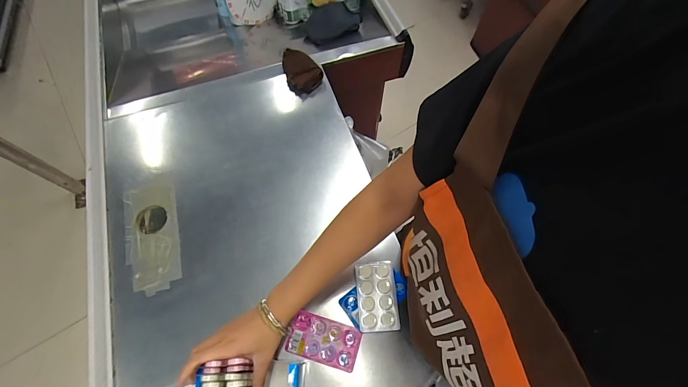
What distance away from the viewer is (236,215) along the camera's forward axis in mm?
611

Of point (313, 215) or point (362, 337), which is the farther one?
point (313, 215)

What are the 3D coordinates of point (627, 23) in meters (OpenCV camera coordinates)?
(0.155, -0.093, 0.176)

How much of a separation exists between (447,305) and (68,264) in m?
1.745

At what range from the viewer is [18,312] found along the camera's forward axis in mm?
1356

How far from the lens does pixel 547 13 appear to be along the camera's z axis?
0.687 ft

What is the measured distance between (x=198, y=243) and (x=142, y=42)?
887 millimetres

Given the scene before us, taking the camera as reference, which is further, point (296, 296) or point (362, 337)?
point (362, 337)

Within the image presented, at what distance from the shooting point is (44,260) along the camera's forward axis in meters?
1.446

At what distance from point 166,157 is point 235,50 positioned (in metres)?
0.576

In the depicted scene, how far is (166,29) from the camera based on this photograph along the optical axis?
1.075 m

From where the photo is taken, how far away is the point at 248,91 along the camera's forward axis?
0.741m

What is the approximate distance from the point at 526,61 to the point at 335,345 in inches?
17.75

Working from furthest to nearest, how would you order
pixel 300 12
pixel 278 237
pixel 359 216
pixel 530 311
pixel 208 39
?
pixel 208 39
pixel 300 12
pixel 278 237
pixel 359 216
pixel 530 311

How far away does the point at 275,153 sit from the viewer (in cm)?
66.5

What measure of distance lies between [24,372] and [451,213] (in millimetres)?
1786

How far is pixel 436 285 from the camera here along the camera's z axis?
331 mm

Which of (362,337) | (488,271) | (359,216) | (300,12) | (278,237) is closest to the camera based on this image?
(488,271)

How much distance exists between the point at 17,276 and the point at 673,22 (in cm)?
210.7

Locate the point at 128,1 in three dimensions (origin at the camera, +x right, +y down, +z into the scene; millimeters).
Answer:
(-714, -636, 1068)

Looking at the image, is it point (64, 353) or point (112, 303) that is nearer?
point (112, 303)

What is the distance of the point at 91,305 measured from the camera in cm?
55.4

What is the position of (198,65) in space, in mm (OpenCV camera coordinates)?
(-519, -455, 1147)
